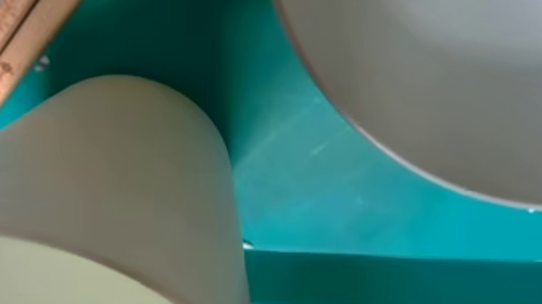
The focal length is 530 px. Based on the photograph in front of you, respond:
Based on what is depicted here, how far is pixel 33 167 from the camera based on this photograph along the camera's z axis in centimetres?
8.1

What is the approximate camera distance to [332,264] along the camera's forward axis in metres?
0.175

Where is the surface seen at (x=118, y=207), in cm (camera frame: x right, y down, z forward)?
(-2.3, 0.9, 7.9)

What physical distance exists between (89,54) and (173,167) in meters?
0.057

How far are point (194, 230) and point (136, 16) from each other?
0.231ft

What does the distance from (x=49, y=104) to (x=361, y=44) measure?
70 millimetres

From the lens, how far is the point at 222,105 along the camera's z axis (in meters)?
0.147

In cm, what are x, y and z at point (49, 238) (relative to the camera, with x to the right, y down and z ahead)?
(-2.8, 1.1, 6.6)

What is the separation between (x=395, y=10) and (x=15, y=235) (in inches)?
3.49

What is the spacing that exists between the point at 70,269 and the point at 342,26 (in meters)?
0.096

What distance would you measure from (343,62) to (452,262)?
0.106 metres

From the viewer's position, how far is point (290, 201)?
165mm

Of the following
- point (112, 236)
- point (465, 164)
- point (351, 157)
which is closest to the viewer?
point (112, 236)

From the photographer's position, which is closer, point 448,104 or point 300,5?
point 300,5

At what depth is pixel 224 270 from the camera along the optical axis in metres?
0.087

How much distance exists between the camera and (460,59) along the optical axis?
12.1 centimetres

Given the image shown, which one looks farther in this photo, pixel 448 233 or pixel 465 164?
pixel 448 233

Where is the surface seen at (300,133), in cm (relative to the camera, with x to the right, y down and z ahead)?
(0.8, -0.5, 15.1)

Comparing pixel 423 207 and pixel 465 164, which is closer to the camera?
pixel 465 164

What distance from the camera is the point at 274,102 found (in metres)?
0.146

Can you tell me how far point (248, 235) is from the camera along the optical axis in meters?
0.174

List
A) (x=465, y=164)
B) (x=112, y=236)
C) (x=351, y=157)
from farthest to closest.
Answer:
(x=351, y=157) > (x=465, y=164) > (x=112, y=236)

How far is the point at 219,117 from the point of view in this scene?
0.490 feet
